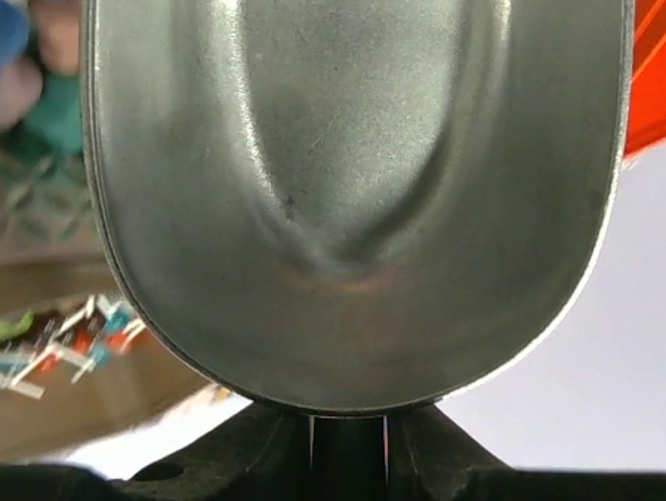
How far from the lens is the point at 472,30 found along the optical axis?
11.1cm

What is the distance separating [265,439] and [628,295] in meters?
0.582

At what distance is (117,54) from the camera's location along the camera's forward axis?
0.327 feet

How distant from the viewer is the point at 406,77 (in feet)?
0.376

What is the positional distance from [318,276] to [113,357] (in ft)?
0.783

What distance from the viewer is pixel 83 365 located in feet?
1.013

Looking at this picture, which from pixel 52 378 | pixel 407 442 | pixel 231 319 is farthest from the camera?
pixel 52 378

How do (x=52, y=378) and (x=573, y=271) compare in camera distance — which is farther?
(x=52, y=378)

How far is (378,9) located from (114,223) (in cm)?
6.1

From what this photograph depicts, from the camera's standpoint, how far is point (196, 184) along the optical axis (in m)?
0.110

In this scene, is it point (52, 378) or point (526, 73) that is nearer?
point (526, 73)

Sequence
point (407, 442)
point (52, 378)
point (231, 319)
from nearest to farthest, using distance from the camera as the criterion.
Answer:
point (407, 442), point (231, 319), point (52, 378)

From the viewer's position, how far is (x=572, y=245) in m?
0.102

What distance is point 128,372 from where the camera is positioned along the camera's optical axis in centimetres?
32.3

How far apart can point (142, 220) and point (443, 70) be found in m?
0.063

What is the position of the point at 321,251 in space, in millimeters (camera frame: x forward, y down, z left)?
(120, 0, 2)

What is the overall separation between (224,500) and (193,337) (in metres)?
0.053

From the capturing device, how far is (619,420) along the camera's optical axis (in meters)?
0.582

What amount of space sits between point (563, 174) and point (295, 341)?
0.058 m

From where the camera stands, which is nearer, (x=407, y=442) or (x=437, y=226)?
(x=407, y=442)

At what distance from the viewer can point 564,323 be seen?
62.4 cm

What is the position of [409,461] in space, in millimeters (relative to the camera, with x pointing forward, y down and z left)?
(75, 28, -10)

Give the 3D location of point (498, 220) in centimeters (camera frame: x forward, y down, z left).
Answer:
(11.2, -0.6, -3.2)
